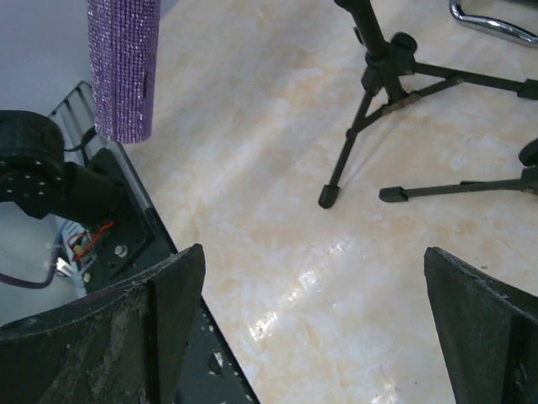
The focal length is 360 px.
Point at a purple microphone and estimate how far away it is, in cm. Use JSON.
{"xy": [123, 20], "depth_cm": 20.3}
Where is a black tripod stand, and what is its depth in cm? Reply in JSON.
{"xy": [391, 62], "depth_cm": 26.8}
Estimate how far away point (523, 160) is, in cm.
23.8
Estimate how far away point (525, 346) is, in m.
0.077
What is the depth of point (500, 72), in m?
0.301
